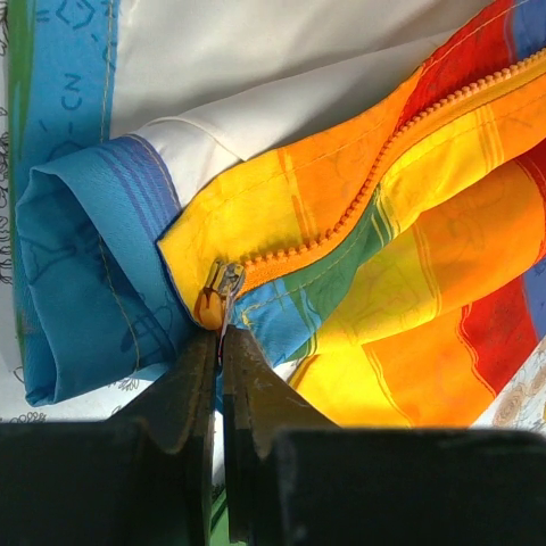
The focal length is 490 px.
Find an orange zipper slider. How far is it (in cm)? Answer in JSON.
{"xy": [225, 278], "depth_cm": 13.7}
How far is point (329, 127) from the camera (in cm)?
15.1
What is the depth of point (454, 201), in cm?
19.7
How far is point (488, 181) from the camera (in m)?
0.202
